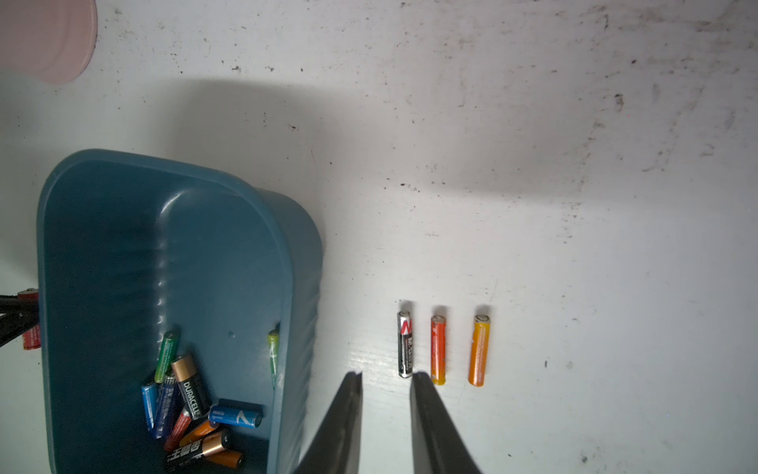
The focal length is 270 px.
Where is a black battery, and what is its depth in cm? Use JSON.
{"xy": [404, 344], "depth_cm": 18.0}
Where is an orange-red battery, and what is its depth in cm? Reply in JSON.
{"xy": [438, 349], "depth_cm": 17.7}
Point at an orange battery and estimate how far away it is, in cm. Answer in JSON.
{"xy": [479, 349], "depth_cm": 17.2}
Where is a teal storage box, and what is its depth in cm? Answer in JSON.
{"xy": [103, 246], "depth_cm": 18.4}
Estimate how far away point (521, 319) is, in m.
0.173
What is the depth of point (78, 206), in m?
0.167
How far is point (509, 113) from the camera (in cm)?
16.0
